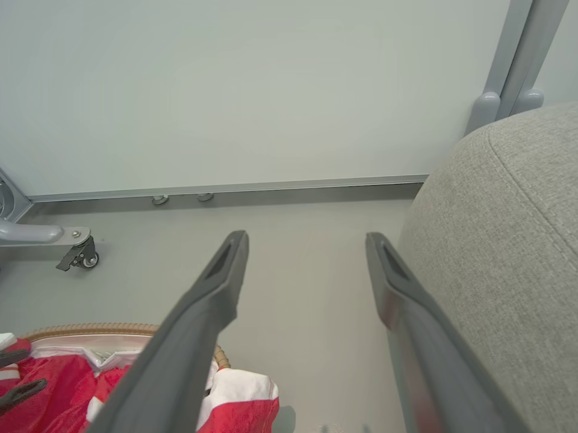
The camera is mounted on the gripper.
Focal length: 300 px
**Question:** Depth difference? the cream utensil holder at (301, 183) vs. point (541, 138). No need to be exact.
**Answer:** Cream utensil holder not found.

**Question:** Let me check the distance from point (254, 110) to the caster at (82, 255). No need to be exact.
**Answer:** ~42 cm.

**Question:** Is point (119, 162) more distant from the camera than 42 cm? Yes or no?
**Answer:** Yes.

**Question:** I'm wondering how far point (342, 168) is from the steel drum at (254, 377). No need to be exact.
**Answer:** No steel drum visible.

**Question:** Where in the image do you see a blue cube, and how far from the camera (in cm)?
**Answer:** Not in this picture.

